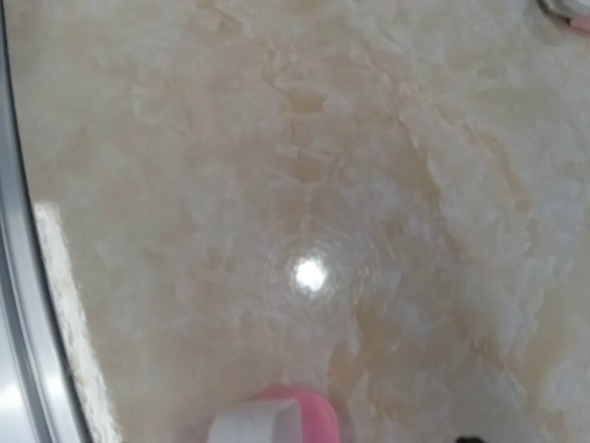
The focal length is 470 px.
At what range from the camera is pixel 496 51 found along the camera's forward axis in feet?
0.876

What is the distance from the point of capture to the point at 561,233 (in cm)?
23.6

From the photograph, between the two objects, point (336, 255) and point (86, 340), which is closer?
point (86, 340)

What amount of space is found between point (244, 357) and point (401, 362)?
2.76 inches

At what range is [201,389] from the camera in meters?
0.188

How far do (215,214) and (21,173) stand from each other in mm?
95

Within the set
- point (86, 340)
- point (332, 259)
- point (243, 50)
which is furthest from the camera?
point (243, 50)

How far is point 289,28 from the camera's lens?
0.248 m

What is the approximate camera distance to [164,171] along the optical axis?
0.700 ft

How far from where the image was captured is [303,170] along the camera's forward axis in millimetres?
224

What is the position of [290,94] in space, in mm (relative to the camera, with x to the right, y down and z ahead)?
(0, -65, 235)

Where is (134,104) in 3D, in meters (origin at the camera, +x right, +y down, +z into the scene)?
(-0.077, -0.057, 0.221)

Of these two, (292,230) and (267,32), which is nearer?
(292,230)

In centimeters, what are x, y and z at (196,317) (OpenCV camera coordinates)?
(-4.0, 4.1, 19.6)

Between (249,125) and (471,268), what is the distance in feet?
0.424

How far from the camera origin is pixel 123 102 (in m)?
0.220

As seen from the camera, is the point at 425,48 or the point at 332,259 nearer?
the point at 332,259

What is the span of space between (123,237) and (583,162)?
0.846 ft

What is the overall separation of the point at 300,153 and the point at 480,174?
9.7cm

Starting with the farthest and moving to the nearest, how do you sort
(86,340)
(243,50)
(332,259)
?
(243,50) > (332,259) > (86,340)

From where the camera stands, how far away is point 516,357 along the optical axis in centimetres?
21.2

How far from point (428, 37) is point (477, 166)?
0.084 metres

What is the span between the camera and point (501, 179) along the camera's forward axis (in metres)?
0.240
